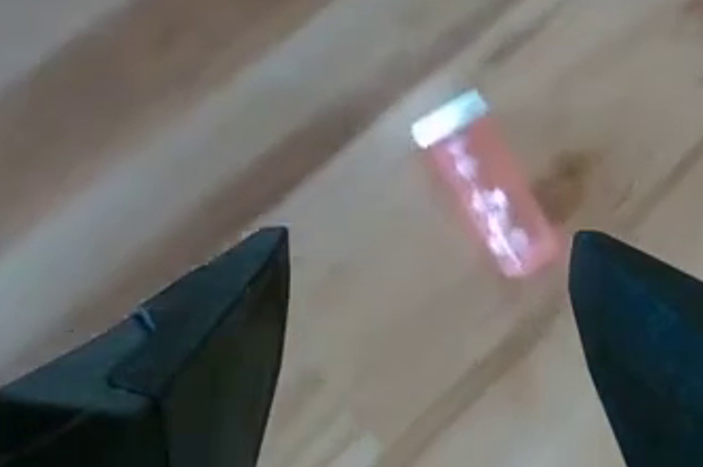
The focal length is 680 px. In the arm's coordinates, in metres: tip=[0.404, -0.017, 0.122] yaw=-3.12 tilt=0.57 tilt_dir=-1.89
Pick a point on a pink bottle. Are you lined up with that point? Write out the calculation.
Pink bottle: pixel (457, 139)
Spot straight below the gripper: (331, 266)
Offset right in the image ~ 0.046 m
Offset up in the image ~ 0.046 m
Image right, in the arm's axes = (cos(yaw), sin(yaw)) = (cos(-3.12), sin(-3.12)) = (-1.000, -0.022)
Image up, in the arm's axes = (-sin(yaw), cos(yaw)) = (0.022, -1.000)
Move = offset right * image right + offset up * image up = 0.046 * (-1.000, -0.022) + 0.046 * (0.022, -1.000) = (-0.045, -0.047) m
New position = tip + move = (0.404, -0.017) + (-0.045, -0.047) = (0.359, -0.064) m
Length of the move = sqrt((-0.045)**2 + (-0.047)**2) = 0.065 m
Lined up (within 0.02 m)? 0.065 >= 0.02, so no
